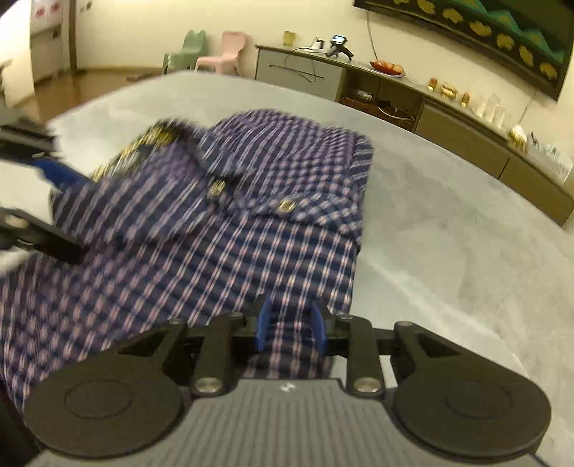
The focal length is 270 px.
Question: Say the depth of the spot at pixel (504, 223). (Unit: feet) Number only.
Answer: 1.0

Question: Of the spot at pixel (83, 150) and the spot at pixel (287, 54), which lies nearer to the camera?
Answer: spot at pixel (83, 150)

Question: Next, the distance between the spot at pixel (504, 223) and the spot at pixel (311, 66). (Unit: feet) Number only.
Answer: 4.9

Question: What's the as-the-crow-flies distance from the spot at pixel (287, 54) to the spot at pixel (83, 150)? (Unit: feet) Number only.
Answer: 5.1

Question: Compare the depth of the spot at pixel (358, 438) and the spot at pixel (311, 66); which is closer to the camera?
Answer: spot at pixel (358, 438)

